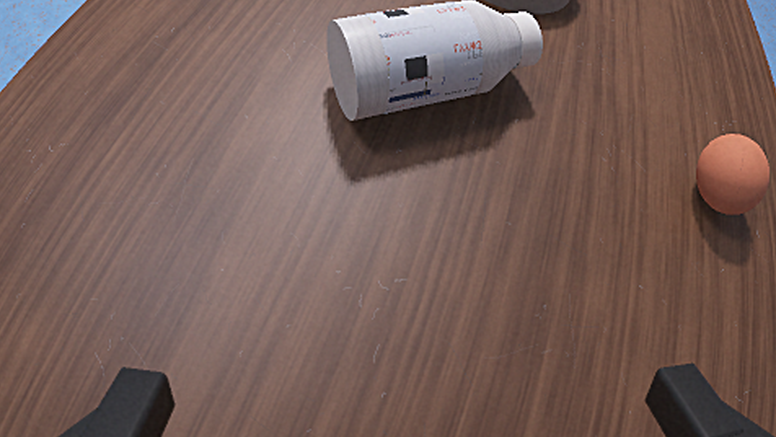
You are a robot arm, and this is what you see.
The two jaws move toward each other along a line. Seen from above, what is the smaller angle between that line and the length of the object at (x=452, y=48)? about 20°
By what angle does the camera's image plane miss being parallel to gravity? about 61°
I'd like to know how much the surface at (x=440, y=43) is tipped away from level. about 34°
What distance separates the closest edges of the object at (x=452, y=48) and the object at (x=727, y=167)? about 10 centimeters
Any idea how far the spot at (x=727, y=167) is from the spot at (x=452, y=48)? about 15 centimeters
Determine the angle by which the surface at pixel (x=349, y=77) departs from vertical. about 1°
